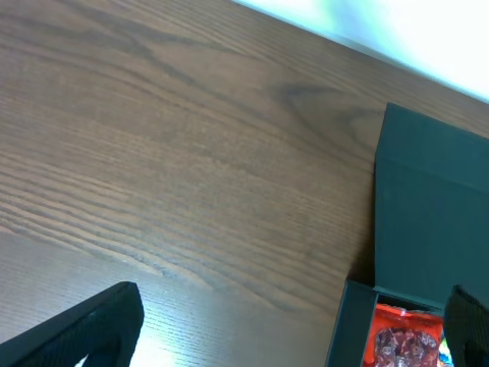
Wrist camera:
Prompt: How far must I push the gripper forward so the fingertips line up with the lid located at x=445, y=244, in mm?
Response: About 246 mm, forward only.

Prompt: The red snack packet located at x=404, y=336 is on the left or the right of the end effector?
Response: Should be right.

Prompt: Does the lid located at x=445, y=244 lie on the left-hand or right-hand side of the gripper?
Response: Should be right.

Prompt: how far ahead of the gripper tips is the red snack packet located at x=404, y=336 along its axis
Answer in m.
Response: I'd say 0.185 m.

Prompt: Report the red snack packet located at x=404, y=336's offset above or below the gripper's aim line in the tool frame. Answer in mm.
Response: It's 243 mm down in the gripper's frame.

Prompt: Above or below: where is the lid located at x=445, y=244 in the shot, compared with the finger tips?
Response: The lid located at x=445, y=244 appears above the finger tips in the shot.

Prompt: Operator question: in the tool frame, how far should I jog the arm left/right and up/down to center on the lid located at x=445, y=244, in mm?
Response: It's 181 mm right and 161 mm down in the gripper's frame.

